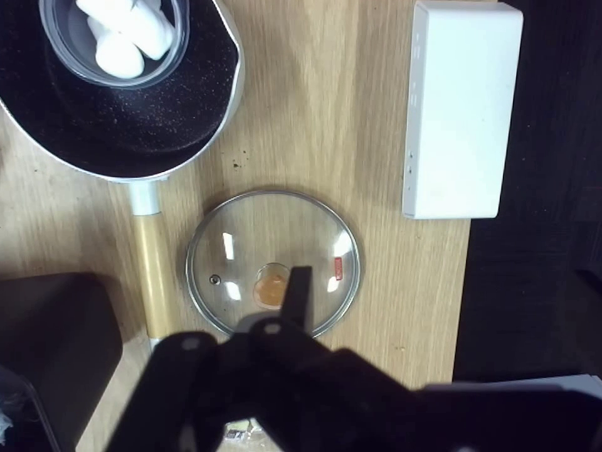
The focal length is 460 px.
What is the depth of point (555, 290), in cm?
149.9
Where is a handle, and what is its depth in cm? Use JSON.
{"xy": [158, 287], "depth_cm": 39.2}
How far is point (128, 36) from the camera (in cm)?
32.2
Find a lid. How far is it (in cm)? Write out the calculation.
Position in the image: (273, 231)
Opposite edges: (186, 261), (360, 264)
Size in pixels = √((360 − 186)² + (264 − 261)²) = 174 px
Real size ≈ 17.0 cm
Depth = focal length × real size ÷ size in pixels = 460 × 17.0 ÷ 174 = 44.9 cm
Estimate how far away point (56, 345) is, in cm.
34.9
